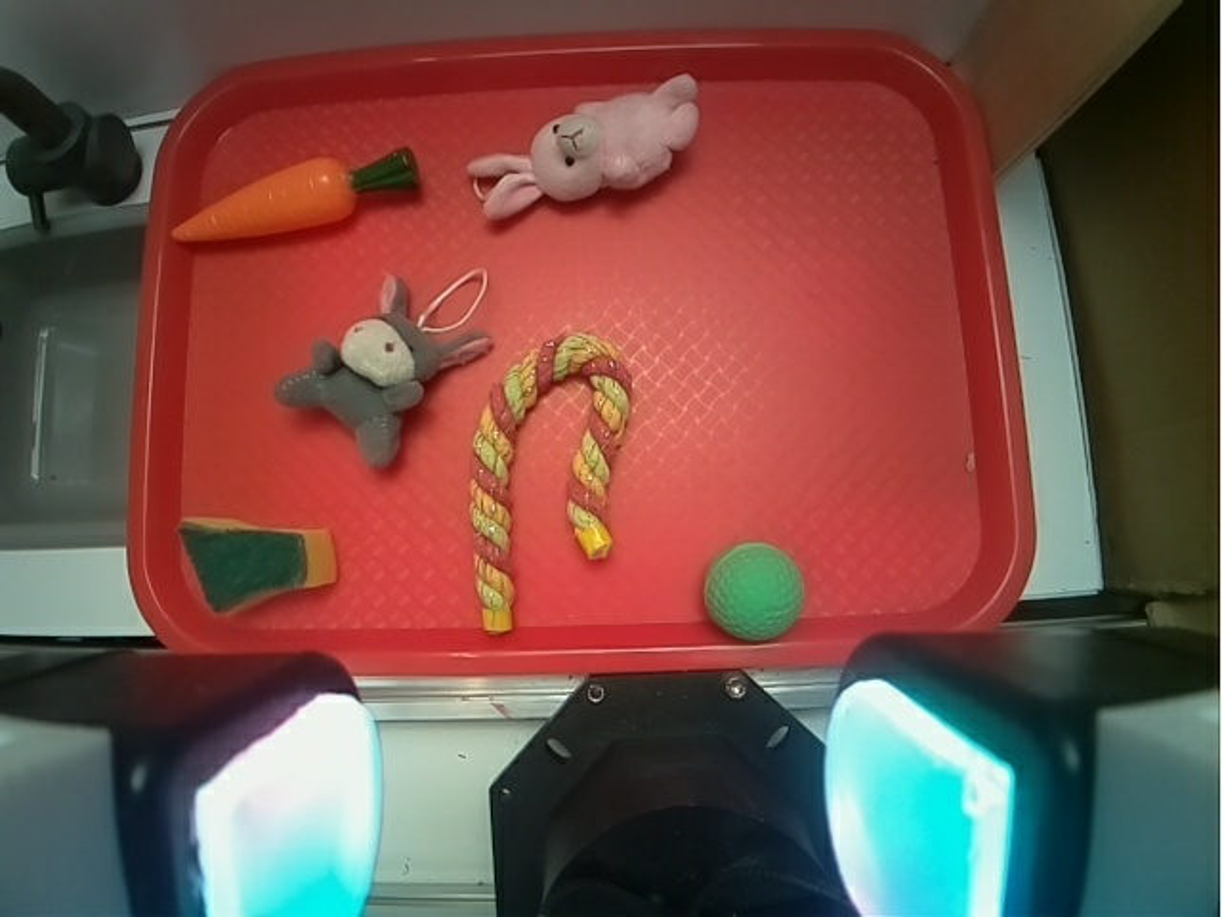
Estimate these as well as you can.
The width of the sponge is 3.1 cm.
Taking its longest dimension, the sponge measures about 6.1 cm.
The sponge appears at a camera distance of 26.3 cm.
